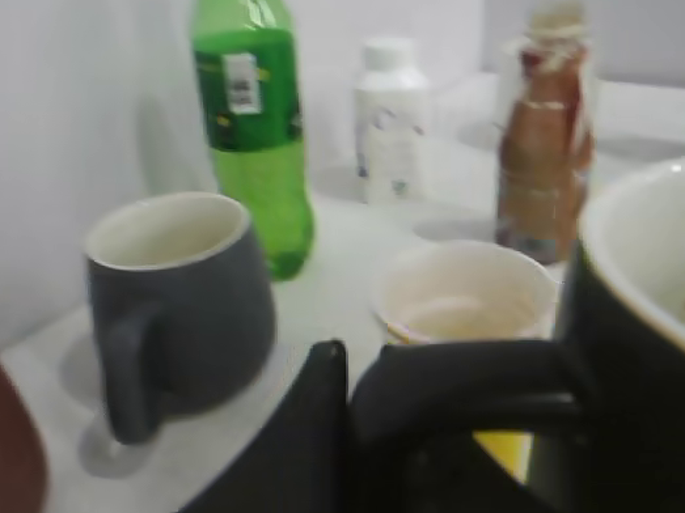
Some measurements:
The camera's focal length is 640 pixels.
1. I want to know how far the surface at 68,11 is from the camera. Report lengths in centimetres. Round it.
36 cm or so.
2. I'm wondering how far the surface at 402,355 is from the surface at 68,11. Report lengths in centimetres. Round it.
About 35 cm, straight-line.
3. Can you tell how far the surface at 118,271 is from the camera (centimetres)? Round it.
Estimated at 28 cm.
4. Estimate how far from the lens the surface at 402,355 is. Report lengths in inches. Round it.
The surface at 402,355 sits about 3 in away.
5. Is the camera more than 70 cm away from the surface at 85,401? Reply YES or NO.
NO
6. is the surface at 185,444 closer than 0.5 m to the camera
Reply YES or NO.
YES
